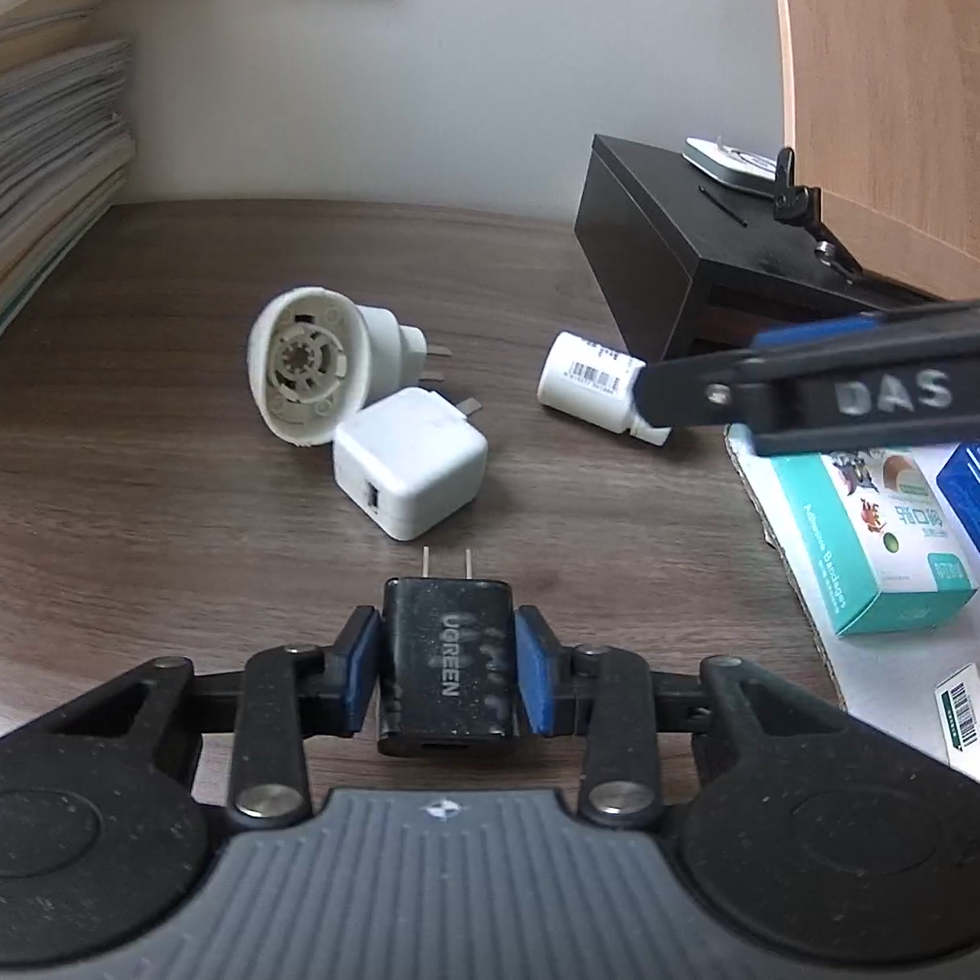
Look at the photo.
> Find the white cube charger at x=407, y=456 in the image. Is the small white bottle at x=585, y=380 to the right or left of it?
Right
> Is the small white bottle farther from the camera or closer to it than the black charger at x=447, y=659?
Farther
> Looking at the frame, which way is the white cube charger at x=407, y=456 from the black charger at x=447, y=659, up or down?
Up
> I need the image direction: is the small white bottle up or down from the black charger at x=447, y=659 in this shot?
Up
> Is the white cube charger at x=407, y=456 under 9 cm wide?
Yes
